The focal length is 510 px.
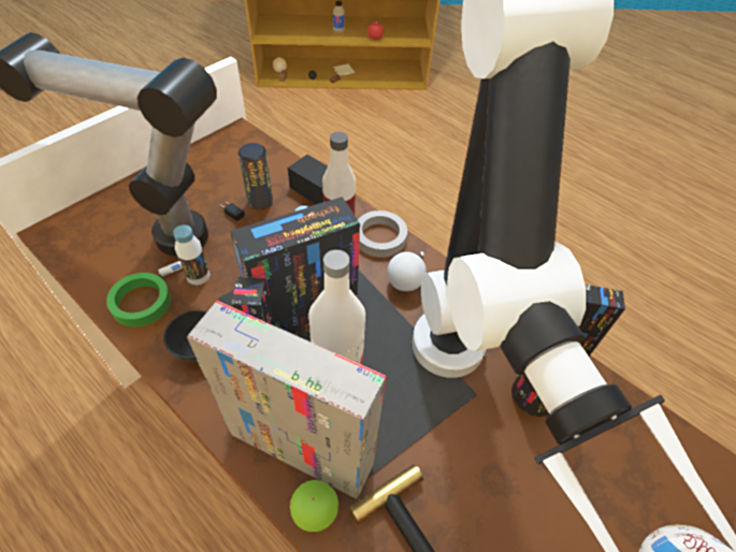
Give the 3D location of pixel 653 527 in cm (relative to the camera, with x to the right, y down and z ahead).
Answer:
(40.3, 35.5, 71.5)

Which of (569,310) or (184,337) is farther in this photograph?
(184,337)

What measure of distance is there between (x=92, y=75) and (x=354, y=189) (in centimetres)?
43.7

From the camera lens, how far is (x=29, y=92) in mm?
841

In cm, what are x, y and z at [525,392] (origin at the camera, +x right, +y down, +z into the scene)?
(24.1, 17.8, 78.0)

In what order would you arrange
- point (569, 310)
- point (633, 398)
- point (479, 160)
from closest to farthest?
point (569, 310)
point (479, 160)
point (633, 398)

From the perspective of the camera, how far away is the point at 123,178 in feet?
3.678

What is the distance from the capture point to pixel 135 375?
1524mm

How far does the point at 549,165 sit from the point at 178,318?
642 mm

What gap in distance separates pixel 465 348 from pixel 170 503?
960mm

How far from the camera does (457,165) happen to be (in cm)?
222.5

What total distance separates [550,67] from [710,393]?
154.9cm

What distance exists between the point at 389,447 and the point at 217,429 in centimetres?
26.4

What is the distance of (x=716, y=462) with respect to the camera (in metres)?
0.778

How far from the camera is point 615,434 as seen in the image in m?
0.799

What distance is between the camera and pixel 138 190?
0.880 m

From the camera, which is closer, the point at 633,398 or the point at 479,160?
the point at 479,160

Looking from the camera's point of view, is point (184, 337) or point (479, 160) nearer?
point (479, 160)

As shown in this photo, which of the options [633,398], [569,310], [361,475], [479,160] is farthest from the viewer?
[633,398]

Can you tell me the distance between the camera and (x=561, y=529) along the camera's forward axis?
70.8 centimetres

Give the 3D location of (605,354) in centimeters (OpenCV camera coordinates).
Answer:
(76.9, 25.6, 165.9)

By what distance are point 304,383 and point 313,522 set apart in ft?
0.811

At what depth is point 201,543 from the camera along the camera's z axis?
4.154 ft
